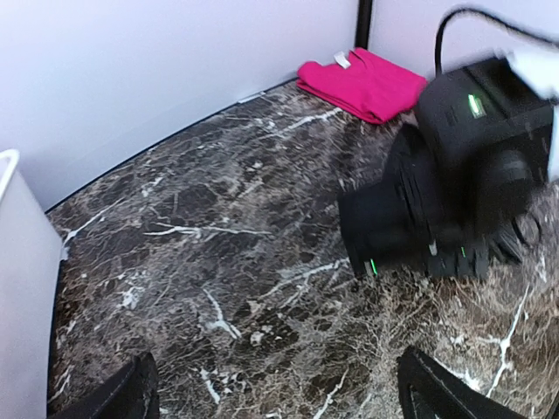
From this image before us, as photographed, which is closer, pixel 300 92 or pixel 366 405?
pixel 366 405

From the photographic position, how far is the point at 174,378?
264 mm

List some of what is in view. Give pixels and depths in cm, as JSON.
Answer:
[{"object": "table", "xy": [280, 397], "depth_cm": 25.0}]

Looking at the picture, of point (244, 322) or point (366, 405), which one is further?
point (244, 322)

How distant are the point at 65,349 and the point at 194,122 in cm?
46.0

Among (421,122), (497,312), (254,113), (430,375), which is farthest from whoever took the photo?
(254,113)

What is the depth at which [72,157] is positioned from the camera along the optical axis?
429 mm

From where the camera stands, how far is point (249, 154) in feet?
1.53

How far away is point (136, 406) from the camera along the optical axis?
0.08m

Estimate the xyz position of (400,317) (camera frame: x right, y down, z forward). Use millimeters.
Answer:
(140, 116, 293)

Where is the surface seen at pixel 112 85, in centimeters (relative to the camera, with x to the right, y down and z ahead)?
(-25.9, -20.2, 40.9)

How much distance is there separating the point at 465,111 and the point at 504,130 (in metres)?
0.02

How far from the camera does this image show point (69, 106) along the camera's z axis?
1.235ft

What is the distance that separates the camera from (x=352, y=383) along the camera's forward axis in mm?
254

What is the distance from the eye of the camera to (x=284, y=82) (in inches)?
25.72

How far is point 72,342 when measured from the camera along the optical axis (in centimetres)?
28.3

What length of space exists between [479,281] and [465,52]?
52.9 cm

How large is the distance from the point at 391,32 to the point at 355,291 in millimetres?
683
